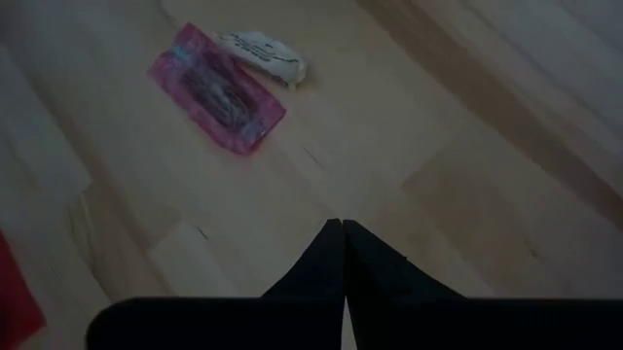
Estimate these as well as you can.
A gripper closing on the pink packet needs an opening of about 5.2 cm.
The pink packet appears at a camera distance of 23.8 cm.
